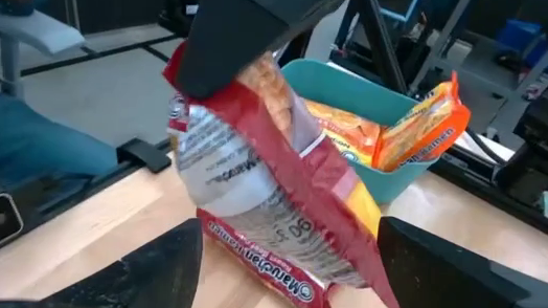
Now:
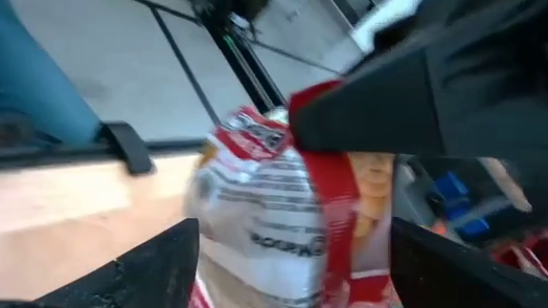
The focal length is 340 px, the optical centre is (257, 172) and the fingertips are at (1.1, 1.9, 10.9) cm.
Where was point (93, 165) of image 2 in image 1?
[123, 179]
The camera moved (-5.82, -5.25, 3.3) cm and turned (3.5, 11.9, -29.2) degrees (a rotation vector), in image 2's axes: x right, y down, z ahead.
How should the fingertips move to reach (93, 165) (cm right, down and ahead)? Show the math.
Same point in image 1: (123, 179)
Lens distortion: small
Without the rotation = (123, 179) rotated by (-3.5, -11.9, 29.2) degrees = (47, 108)
Shift in y = 108 − 165 = -57 px
Pixels from centre = 108 − 172 = -64 px
Depth = (focal length × move down − pixels from centre × move ahead) / shift = (340 × (-5.25) − (-64) × 3.3) / (-57) = (-1785 − (-211.2)) / (-57) = -1573.8 / (-57) = 27.6 cm
Right of the camera = (x − centre x) × depth / focal length = (93 − 257) × 27.6 / 340 = -13.3 cm
Down from the camera = (y − centre y) × depth / focal length = (165 − 172) × 27.6 / 340 = -0.6 cm
From the fingertips = (right, down, depth) − fingertips = (-13.3, -0.6, 27.6) − (1.1, 1.9, 10.9) = (-14.4, -2.5, 16.7) cm
Would the fingertips close on that exact spot? no
